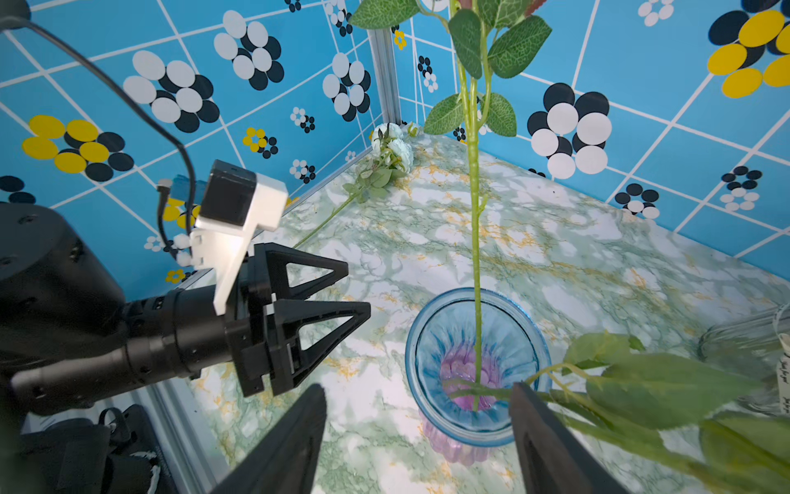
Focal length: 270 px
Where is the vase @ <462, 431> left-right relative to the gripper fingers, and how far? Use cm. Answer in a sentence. Lining my fingers up with the vase @ <462, 431> takes a sideways move of 3.2 cm to the right.
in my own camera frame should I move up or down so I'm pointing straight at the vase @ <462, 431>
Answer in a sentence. Going by the hand-eye camera, the hand must shift toward the vase @ <462, 431> down.
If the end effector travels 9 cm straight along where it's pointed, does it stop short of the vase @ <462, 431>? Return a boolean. false
